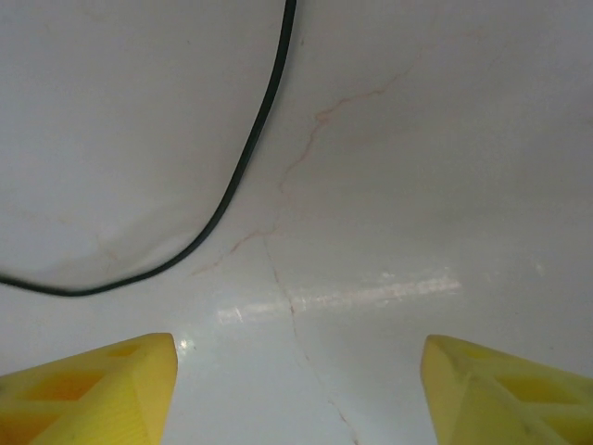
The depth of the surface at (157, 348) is 8.4 cm.
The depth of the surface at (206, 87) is 12.7 cm.
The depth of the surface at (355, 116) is 12.0 cm.
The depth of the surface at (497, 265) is 12.6 cm.
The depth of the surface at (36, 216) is 15.8 cm.
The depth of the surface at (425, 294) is 13.5 cm.
